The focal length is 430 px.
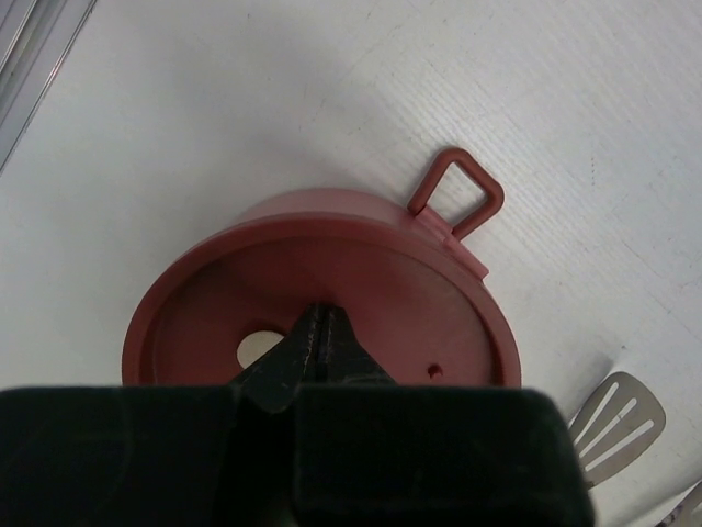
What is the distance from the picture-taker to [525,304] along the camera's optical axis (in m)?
0.23

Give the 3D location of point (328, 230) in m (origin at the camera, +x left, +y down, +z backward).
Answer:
(0.004, -0.011, -0.128)

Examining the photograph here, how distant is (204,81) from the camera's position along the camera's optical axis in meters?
0.19

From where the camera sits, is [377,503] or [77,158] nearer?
[377,503]

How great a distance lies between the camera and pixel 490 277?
0.22m

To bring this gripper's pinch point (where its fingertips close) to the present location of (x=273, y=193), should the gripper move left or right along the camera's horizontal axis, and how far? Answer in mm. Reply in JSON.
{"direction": "left", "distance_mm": 28}

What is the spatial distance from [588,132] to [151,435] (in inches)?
8.69

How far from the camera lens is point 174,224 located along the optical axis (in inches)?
8.45

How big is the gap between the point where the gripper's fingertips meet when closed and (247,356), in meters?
0.03

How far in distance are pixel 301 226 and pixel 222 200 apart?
9.7 centimetres

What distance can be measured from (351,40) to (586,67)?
4.07 inches

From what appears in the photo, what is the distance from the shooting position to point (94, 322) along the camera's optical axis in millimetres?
235

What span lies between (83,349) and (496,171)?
0.787ft

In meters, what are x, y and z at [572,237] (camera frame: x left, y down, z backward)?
(-0.114, -0.015, -0.213)

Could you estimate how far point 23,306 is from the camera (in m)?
0.23

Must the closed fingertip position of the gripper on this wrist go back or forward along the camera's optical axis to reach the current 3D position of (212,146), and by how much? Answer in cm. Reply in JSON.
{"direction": "forward", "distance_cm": 5.2}

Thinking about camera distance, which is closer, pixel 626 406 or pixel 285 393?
pixel 285 393

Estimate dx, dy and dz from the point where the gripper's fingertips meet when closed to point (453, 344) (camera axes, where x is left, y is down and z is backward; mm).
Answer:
(-44, 10, 0)

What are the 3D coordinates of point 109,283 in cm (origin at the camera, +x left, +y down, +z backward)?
(12.4, 0.8, -22.7)

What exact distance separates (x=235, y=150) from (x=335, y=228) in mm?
98

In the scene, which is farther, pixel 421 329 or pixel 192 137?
pixel 192 137

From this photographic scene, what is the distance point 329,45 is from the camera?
186 mm

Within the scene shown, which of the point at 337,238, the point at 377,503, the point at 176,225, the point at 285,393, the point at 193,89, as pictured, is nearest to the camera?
the point at 377,503

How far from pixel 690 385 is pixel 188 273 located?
0.28 m

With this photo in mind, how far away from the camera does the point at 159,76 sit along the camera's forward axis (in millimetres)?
191

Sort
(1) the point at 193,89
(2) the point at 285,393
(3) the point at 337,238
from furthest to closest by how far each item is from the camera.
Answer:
(1) the point at 193,89
(3) the point at 337,238
(2) the point at 285,393

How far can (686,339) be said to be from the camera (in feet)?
0.76
